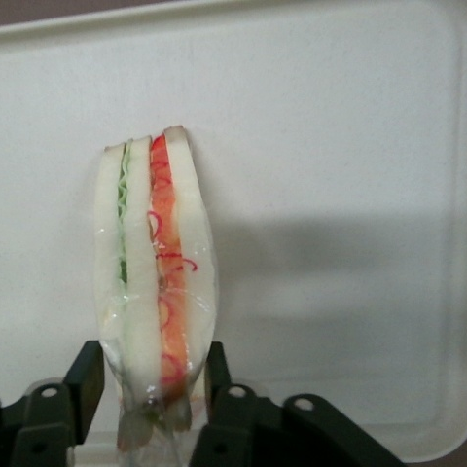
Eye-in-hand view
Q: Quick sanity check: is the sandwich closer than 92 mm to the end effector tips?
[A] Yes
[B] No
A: A
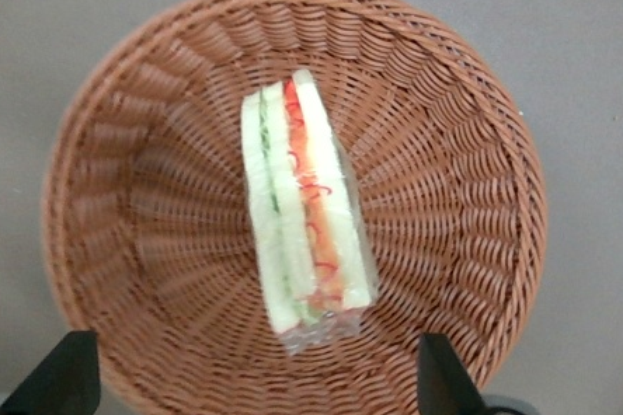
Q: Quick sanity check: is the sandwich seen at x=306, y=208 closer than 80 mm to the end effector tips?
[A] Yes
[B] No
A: B
